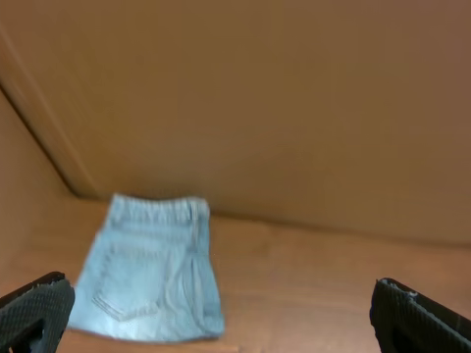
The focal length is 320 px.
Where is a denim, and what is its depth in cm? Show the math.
Location: (147, 300)
Edges: (84, 266), (212, 271)
Size in pixels = sqrt((212 - 84)^2 + (271 - 266)^2) = 128 px
Physical size ≈ 23.2 cm
Distance from the camera = focal length * physical size / size in pixels = 320 * 23.2 / 128 = 58.0 cm
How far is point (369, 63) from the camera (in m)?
0.374
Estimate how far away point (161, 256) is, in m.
0.583
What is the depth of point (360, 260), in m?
0.619
